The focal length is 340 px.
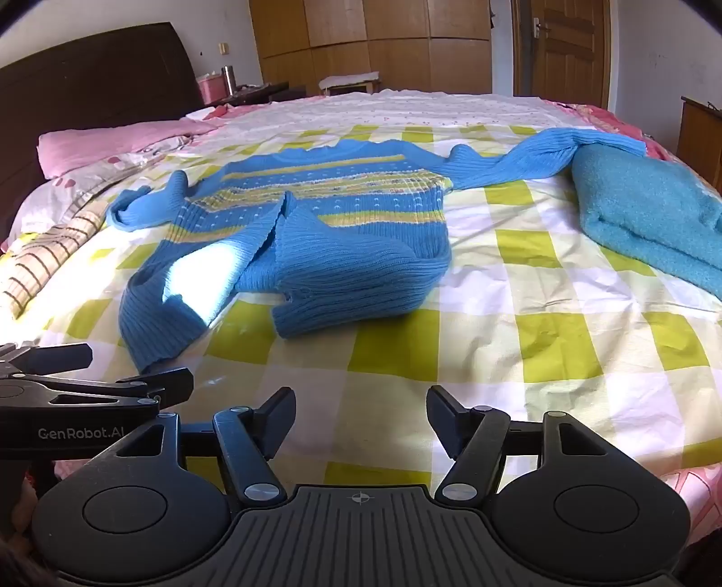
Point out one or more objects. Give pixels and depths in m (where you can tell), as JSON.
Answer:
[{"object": "turquoise fleece garment", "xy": [650, 216]}, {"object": "yellow-and-white checked sheet", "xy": [519, 316], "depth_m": 0.224}]

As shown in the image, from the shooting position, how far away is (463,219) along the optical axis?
12.86 inches

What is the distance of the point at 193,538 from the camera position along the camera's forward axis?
41 millimetres

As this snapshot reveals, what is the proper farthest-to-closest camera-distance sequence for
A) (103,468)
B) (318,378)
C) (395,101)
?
(395,101) > (318,378) > (103,468)

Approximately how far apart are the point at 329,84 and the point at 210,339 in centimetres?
215.5

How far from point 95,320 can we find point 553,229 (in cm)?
49.1

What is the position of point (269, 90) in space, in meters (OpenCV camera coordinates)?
(-0.501, -1.210, 1.498)

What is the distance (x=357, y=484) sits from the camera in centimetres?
16.1

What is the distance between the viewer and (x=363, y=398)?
0.195 m

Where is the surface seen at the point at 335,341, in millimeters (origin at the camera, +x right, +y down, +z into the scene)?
(-18, 19, 227)

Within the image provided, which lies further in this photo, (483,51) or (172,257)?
(483,51)

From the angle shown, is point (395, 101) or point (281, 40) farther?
point (281, 40)

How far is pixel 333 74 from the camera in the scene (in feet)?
6.574

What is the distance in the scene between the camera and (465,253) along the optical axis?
28.4 cm

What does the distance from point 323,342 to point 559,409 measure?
6.24 inches

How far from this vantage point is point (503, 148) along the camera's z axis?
45.8cm

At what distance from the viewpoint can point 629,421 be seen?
0.483ft

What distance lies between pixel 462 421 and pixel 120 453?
0.312ft
